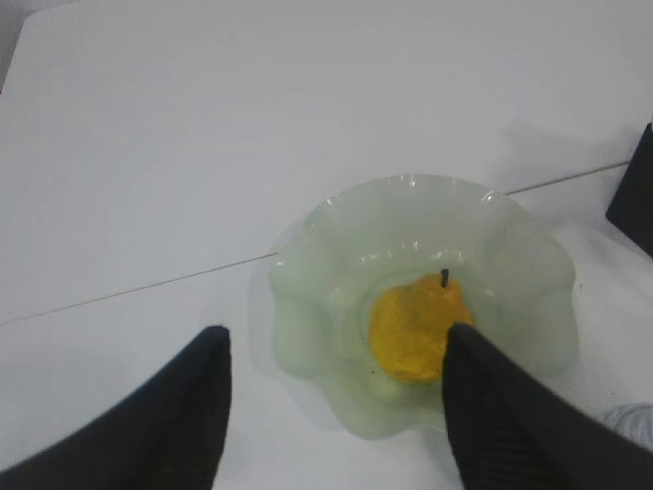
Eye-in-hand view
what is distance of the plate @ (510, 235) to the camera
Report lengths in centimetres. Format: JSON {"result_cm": 39.0}
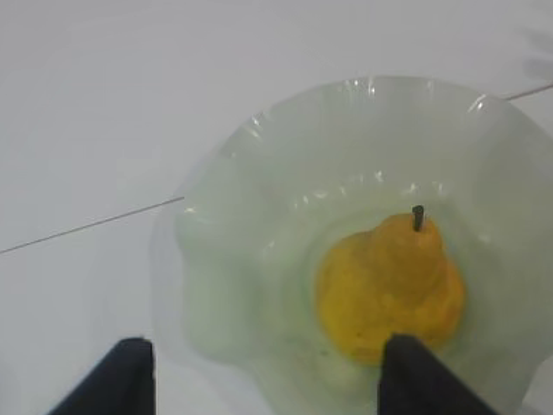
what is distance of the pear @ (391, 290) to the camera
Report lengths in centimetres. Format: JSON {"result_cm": 32.8}
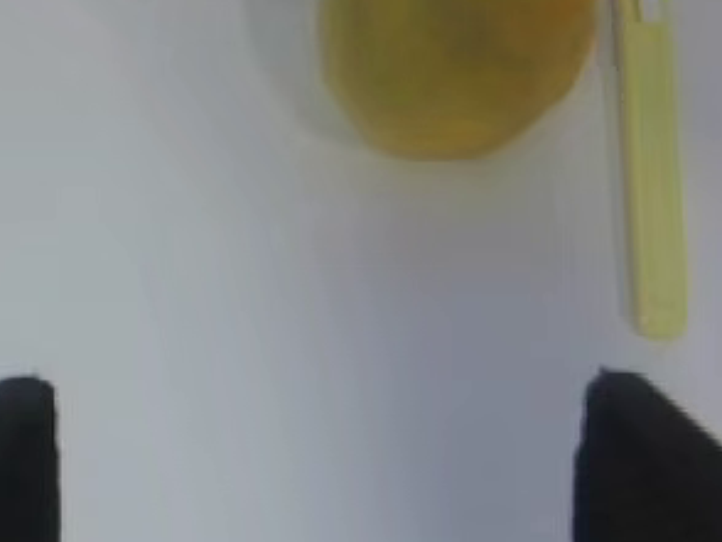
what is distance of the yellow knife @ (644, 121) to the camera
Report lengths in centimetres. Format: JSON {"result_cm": 36.2}
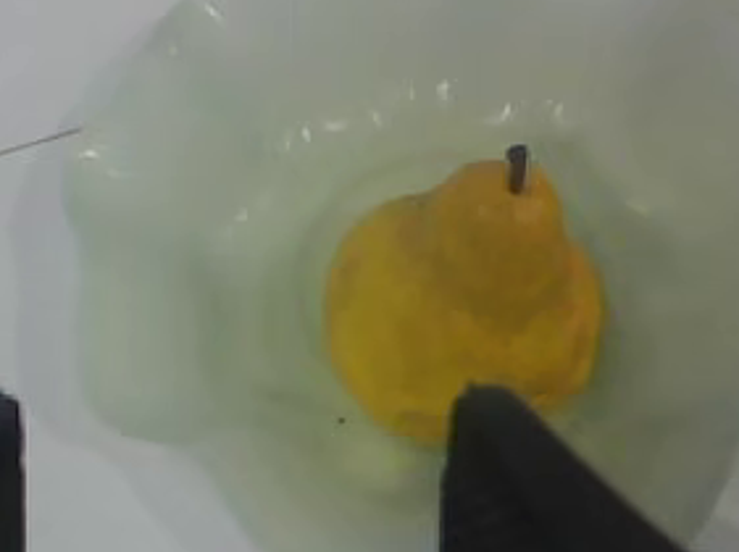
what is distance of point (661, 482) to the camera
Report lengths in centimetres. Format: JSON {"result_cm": 33.8}
